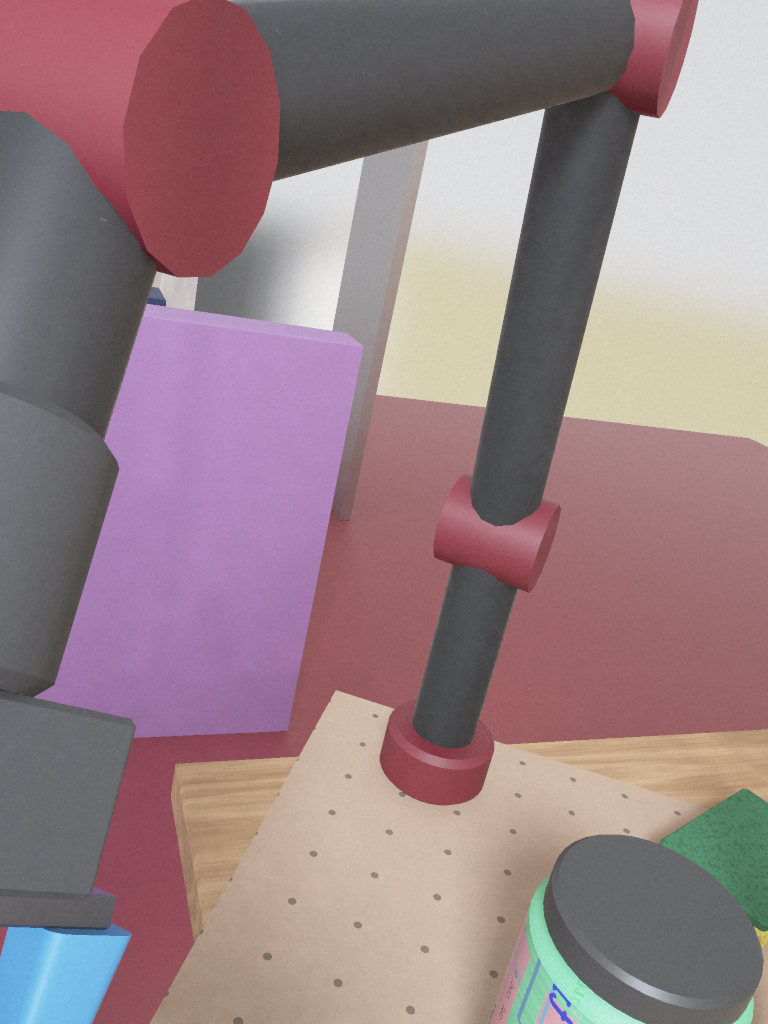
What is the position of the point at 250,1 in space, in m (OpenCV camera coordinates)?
(-0.031, -0.120, 0.198)

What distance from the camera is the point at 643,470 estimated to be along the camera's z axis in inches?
188.06

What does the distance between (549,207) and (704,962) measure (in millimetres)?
298

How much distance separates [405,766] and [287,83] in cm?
41.1

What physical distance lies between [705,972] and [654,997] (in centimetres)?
2.2

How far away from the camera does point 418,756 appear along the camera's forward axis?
1.664 ft

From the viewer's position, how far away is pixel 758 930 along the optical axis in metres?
0.453

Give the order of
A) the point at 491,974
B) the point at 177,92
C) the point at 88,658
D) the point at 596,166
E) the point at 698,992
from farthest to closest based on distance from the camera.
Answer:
the point at 88,658
the point at 491,974
the point at 596,166
the point at 698,992
the point at 177,92

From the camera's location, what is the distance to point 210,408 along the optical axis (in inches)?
61.73

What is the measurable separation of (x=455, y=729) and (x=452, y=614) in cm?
7.6

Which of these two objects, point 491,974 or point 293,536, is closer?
point 491,974

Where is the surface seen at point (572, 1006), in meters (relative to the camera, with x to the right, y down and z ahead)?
(0.061, 0.160, 0.272)

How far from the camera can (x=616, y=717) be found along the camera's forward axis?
2.295 meters

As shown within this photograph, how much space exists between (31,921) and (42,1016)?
0.050 ft

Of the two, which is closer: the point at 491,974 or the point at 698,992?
the point at 698,992

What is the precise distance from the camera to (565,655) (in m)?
2.562

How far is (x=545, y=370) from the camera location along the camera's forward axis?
1.341ft

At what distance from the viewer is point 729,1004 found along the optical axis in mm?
262

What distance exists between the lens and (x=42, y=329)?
0.144m

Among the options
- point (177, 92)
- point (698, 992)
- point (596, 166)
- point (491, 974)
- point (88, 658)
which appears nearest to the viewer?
point (177, 92)

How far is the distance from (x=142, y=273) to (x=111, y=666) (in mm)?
1679

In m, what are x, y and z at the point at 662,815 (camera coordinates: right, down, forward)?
(0.183, 0.200, 0.555)
